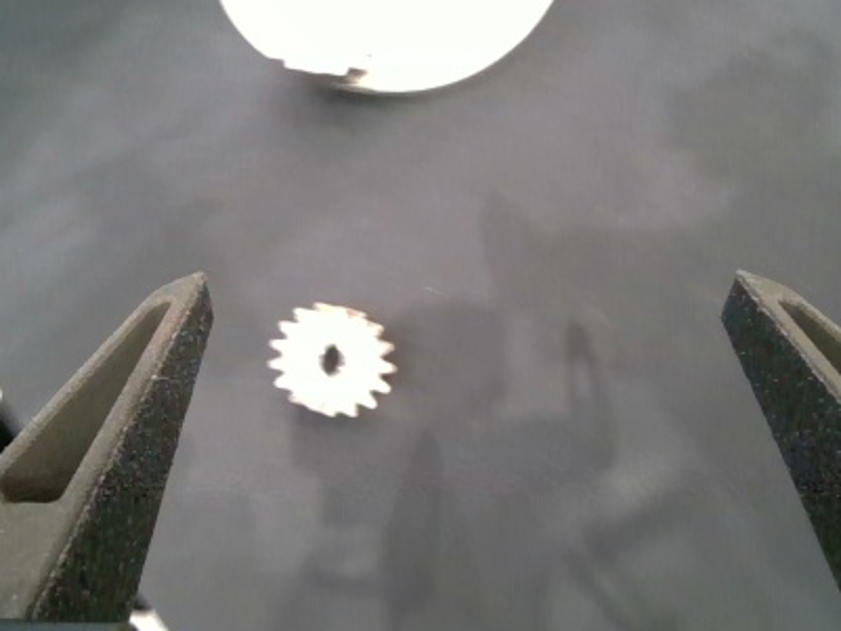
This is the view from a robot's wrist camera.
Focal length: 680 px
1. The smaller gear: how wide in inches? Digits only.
1.7
